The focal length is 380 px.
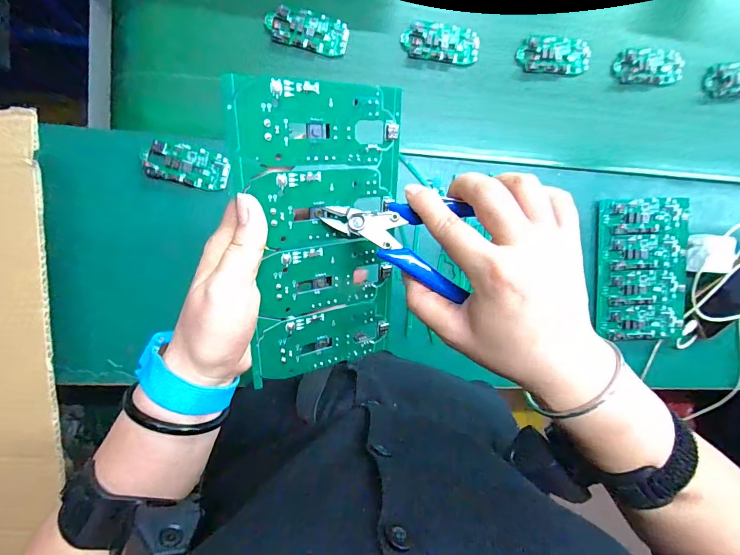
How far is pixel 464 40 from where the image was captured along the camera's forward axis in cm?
48.1

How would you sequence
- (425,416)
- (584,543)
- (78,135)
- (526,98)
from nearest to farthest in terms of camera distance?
(584,543)
(425,416)
(78,135)
(526,98)

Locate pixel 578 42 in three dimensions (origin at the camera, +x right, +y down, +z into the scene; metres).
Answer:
(0.271, -0.305, 0.496)

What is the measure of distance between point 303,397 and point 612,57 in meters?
0.575

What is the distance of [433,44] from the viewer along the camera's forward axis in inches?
18.72

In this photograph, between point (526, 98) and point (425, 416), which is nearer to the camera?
point (425, 416)

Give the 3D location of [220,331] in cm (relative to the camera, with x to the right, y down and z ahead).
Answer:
(-8.1, 2.9, 20.9)

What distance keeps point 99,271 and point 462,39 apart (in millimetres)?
528

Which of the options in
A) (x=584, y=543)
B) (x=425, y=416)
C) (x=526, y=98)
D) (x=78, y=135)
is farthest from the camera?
(x=526, y=98)

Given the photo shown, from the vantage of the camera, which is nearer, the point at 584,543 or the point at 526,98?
the point at 584,543

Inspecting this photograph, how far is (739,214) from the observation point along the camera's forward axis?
1.723 ft

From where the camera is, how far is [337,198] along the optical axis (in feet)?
0.803

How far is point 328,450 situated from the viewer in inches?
8.57

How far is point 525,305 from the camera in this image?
0.649 feet

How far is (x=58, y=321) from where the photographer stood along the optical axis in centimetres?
44.0

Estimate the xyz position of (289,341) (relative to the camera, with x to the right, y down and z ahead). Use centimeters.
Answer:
(-5.5, 4.4, 26.2)

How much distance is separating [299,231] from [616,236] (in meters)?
0.456

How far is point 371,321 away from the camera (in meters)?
0.293

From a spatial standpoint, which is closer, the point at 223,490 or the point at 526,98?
the point at 223,490

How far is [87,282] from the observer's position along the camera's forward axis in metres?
0.452

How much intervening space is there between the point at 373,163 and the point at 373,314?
11.1cm

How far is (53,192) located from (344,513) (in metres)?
0.482

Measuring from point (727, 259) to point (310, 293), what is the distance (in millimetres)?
583
